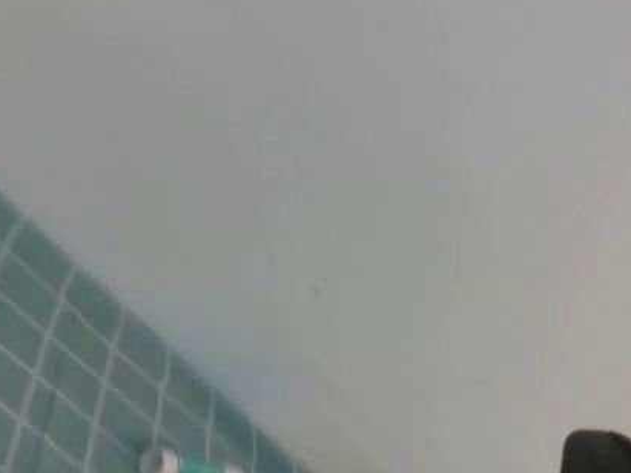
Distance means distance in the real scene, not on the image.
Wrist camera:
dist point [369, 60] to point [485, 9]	7.3 centimetres.
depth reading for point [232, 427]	67.8 centimetres.
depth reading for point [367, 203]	62.3 centimetres.
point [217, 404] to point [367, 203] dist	19.0 centimetres.
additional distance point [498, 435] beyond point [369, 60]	16.6 centimetres.
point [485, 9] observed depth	56.0 centimetres.
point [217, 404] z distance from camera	68.1 centimetres.
